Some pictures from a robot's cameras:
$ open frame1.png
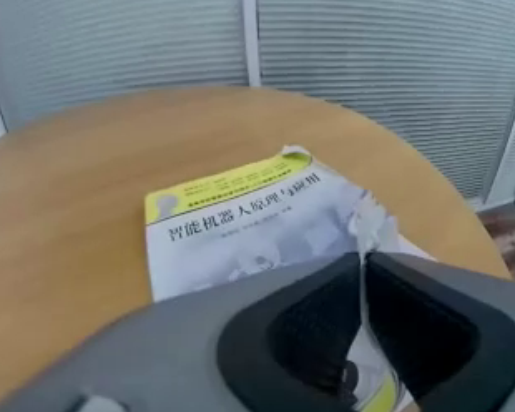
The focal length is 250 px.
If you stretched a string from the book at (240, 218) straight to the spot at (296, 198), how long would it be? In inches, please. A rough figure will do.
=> About 2 inches.
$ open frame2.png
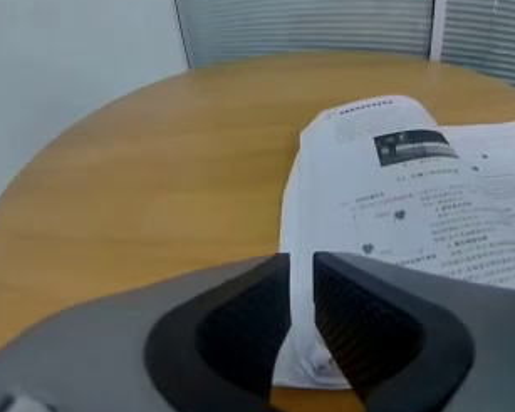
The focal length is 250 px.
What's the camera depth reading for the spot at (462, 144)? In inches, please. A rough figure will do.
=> About 9 inches.
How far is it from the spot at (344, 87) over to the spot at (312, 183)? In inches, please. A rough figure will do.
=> About 11 inches.
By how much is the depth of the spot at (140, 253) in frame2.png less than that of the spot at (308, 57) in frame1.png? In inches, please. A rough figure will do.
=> 16 inches.
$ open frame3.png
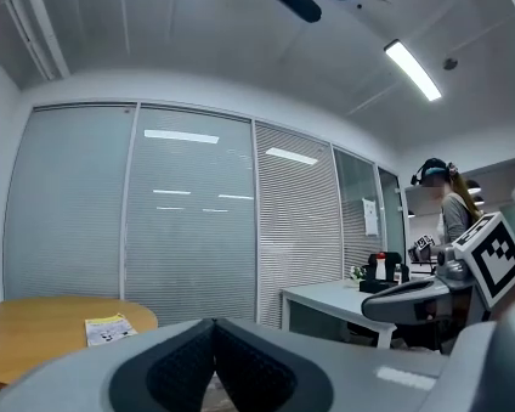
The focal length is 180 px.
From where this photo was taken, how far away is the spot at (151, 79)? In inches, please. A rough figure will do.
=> About 58 inches.
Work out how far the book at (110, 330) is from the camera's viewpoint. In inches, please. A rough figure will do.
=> About 18 inches.
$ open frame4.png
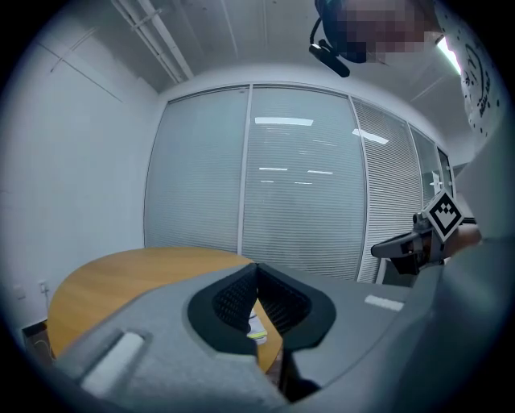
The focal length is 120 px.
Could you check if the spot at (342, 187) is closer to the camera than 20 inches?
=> No.
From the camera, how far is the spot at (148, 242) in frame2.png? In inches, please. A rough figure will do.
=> About 10 inches.
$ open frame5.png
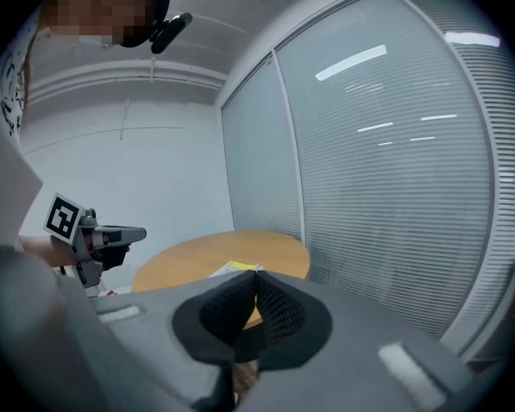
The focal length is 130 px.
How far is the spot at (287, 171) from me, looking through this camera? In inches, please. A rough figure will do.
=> About 37 inches.
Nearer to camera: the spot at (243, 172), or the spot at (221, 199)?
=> The spot at (243, 172).
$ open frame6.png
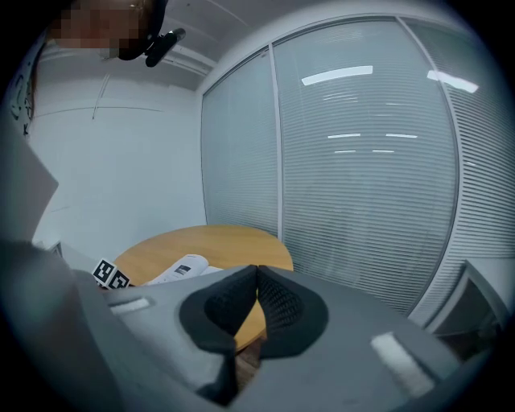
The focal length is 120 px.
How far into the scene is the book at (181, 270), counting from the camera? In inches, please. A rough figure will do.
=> About 15 inches.
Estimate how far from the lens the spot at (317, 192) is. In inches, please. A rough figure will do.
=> About 26 inches.
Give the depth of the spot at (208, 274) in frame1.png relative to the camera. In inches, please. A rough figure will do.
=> About 8 inches.
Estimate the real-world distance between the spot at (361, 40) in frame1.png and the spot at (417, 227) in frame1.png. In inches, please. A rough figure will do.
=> About 25 inches.
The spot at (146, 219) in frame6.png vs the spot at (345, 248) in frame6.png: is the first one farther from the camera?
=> Yes.
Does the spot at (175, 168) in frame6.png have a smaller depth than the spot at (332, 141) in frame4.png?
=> No.
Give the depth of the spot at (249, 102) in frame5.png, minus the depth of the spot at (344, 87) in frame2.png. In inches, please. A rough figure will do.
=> 29 inches.
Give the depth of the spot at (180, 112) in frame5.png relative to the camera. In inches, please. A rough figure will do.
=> About 60 inches.
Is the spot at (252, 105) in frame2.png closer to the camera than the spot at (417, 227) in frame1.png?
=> No.
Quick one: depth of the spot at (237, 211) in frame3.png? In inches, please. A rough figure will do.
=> About 62 inches.
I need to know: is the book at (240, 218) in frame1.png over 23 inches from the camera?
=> No.
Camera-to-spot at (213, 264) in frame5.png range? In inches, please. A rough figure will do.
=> About 24 inches.
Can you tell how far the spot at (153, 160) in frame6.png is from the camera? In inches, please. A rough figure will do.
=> About 45 inches.
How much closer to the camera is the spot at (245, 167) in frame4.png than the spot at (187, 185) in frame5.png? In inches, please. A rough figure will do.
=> 24 inches.
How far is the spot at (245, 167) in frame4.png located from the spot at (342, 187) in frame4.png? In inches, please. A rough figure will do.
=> About 33 inches.
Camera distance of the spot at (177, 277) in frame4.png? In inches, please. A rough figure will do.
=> About 18 inches.
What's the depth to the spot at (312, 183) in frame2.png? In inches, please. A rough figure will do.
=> About 10 inches.
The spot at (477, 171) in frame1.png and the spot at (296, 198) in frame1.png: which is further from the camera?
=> The spot at (477, 171) in frame1.png.
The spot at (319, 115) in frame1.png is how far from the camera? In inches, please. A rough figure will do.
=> About 17 inches.
